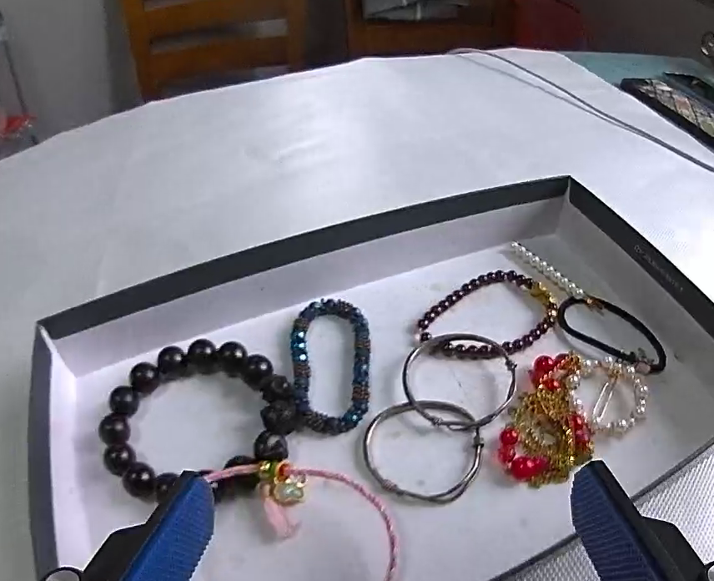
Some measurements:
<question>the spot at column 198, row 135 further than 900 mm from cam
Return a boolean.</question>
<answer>False</answer>
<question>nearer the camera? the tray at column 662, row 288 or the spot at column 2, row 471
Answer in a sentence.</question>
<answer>The spot at column 2, row 471 is nearer.</answer>
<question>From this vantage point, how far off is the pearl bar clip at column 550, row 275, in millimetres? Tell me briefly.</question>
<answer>Around 270 mm.</answer>
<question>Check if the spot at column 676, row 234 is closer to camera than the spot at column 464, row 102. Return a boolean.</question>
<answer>True</answer>
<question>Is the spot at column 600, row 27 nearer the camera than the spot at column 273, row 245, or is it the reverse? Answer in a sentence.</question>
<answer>The spot at column 273, row 245 is closest.</answer>
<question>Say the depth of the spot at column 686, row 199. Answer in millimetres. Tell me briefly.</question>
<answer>Roughly 342 mm from the viewpoint.</answer>
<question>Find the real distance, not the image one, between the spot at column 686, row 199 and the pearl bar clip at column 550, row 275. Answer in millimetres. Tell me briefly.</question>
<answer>roughly 180 mm</answer>
